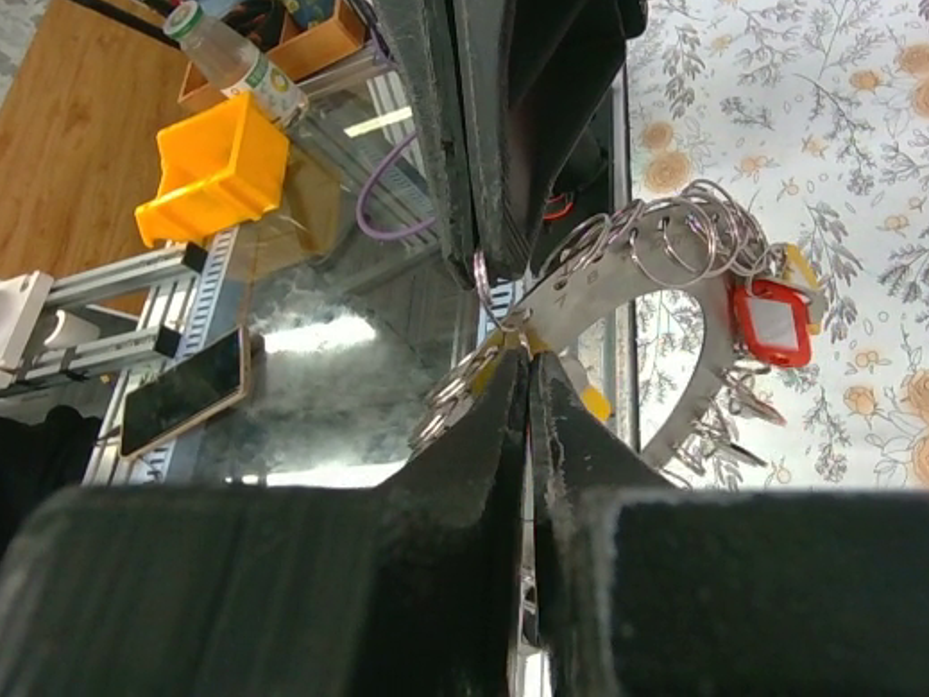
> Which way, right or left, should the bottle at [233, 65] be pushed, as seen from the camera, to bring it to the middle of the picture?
right
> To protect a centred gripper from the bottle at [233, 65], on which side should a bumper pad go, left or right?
left
